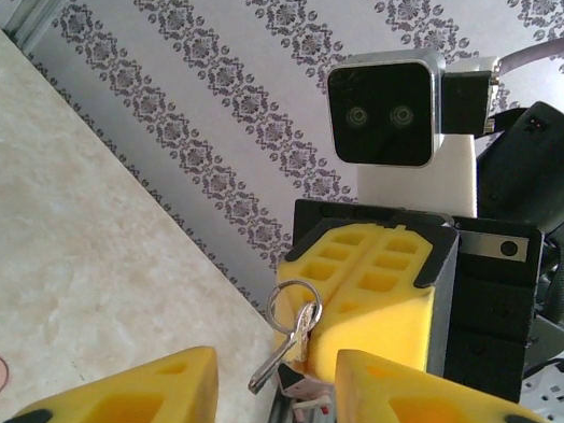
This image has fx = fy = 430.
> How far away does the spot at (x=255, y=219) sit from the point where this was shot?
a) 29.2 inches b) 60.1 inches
a
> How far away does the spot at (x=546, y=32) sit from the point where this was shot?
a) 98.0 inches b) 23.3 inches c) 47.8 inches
b
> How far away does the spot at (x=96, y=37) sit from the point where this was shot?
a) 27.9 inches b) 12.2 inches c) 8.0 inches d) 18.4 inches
a
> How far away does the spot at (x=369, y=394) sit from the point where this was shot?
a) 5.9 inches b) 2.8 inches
b
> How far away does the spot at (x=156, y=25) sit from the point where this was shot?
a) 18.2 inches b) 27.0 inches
b
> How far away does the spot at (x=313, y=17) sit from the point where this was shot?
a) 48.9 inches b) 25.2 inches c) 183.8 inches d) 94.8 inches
b
